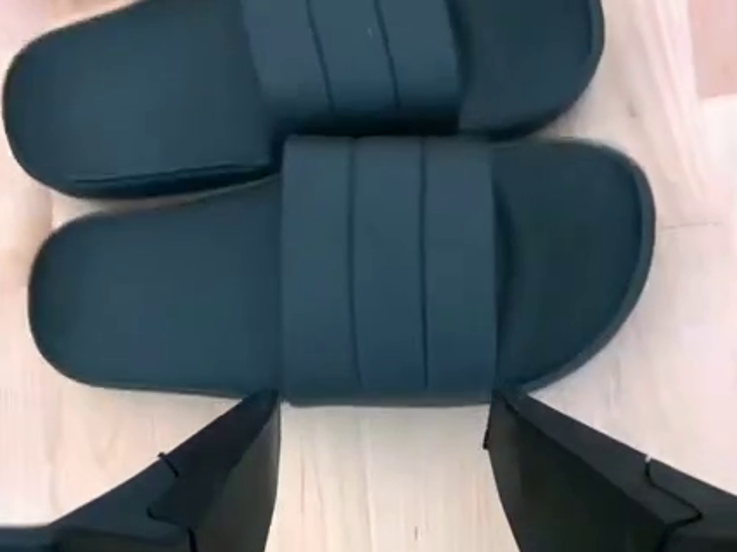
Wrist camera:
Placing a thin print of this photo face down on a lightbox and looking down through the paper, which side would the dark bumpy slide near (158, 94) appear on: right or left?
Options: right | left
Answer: right
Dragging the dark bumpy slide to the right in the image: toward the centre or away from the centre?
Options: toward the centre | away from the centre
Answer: toward the centre
